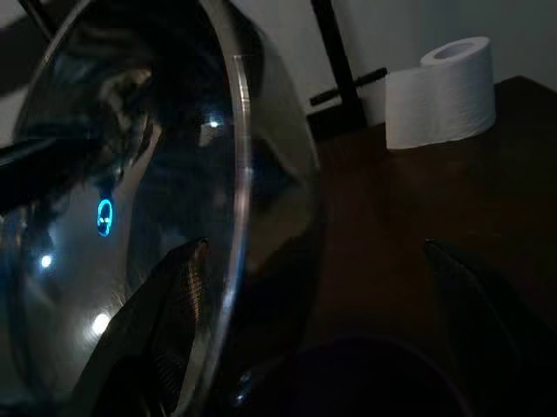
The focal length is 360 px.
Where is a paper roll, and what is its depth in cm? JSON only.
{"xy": [441, 100], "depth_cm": 36.9}
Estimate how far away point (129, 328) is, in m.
0.070
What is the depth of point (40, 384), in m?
0.176
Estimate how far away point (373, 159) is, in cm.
42.3
